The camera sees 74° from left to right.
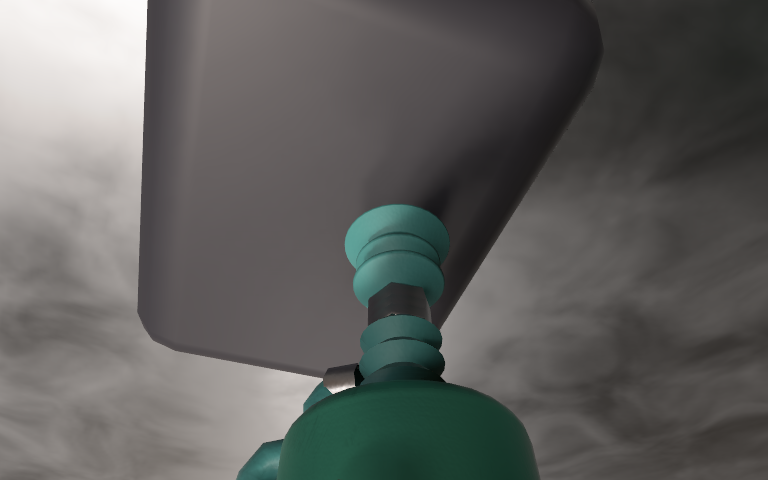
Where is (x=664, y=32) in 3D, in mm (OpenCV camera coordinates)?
(82, -60, 149)

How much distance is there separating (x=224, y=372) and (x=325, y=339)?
5.29 inches

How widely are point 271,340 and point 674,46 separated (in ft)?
0.48

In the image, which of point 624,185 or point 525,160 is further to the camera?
point 624,185

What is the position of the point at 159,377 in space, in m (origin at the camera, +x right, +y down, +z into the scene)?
(-0.114, 0.070, 0.259)

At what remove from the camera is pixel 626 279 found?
8.47 inches

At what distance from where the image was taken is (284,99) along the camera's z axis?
3.83 inches

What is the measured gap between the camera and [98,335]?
237 mm

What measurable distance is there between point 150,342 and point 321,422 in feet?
0.66

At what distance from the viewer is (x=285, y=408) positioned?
0.28 metres

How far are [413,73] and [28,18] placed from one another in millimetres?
122

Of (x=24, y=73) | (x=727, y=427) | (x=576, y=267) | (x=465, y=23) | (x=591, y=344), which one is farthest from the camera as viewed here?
(x=727, y=427)

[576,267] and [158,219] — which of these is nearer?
[158,219]

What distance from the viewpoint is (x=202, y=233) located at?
0.12 m

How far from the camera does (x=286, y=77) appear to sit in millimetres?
94

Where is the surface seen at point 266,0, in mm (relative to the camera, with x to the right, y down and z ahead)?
(-20, -40, 86)

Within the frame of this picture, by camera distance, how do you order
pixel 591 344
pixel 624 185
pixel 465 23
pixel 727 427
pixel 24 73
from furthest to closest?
pixel 727 427
pixel 591 344
pixel 624 185
pixel 24 73
pixel 465 23

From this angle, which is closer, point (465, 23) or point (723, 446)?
point (465, 23)

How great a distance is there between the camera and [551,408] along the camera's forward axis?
0.920 ft

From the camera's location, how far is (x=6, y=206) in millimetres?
188

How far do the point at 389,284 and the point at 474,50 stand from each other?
0.154 ft

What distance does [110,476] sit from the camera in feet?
1.08

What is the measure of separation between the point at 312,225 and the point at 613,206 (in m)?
0.12
